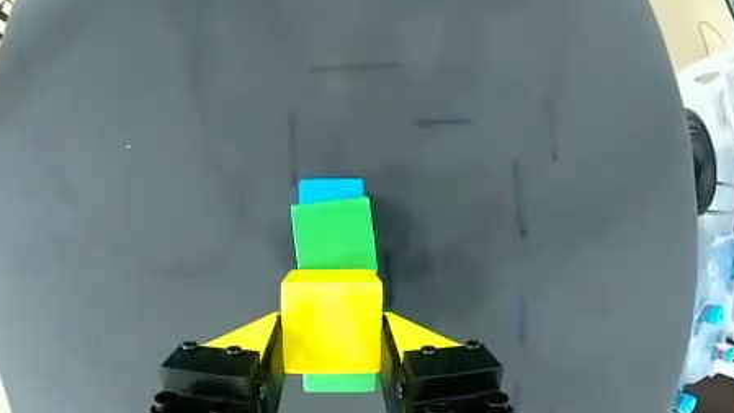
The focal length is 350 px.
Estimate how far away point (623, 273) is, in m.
0.181
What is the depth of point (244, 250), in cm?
18.6
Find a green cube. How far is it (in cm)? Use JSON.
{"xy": [332, 235], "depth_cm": 12.9}
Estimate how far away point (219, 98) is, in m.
0.193
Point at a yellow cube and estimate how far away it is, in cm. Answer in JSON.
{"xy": [329, 319], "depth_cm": 9.9}
